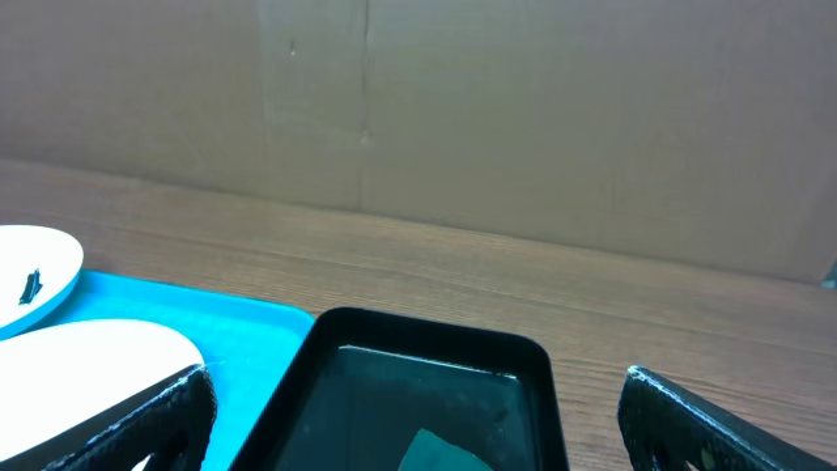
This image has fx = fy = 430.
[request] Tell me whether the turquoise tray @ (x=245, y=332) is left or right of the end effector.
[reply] Left
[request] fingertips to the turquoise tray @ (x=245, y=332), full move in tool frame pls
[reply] Left by 15.4 centimeters, then down by 16.7 centimeters, then forward by 23.5 centimeters
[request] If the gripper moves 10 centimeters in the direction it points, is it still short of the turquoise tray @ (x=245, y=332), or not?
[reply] Yep
